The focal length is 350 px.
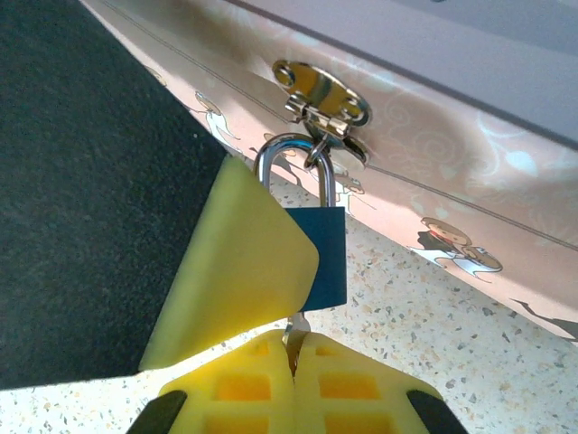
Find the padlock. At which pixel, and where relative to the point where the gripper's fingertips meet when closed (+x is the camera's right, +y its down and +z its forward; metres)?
(323,258), offset (0.006, -0.026, -0.010)

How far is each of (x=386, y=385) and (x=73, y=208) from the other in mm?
59

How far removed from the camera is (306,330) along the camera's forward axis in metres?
0.093

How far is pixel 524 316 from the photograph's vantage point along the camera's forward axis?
146 mm

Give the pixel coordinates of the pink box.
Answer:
(470, 203)

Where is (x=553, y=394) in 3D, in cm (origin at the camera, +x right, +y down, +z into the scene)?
(10.5, 6.9, 13.9)

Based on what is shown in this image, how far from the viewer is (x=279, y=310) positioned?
2.91 inches

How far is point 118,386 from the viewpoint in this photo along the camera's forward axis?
180 mm

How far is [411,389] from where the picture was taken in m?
0.063

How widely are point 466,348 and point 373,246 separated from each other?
0.189ft

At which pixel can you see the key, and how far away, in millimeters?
(296,325), 90 millimeters

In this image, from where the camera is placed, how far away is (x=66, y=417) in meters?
0.184

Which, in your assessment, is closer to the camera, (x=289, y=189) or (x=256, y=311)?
(x=256, y=311)

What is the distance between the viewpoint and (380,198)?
0.107 metres

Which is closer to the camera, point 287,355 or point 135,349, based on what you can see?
point 135,349

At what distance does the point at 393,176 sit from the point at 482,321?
0.099m

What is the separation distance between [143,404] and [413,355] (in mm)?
134

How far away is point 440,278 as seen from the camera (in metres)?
0.156

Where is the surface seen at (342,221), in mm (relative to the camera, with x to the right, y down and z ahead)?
(13, 0, 87)

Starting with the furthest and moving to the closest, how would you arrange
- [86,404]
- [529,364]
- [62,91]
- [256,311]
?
[86,404]
[529,364]
[256,311]
[62,91]
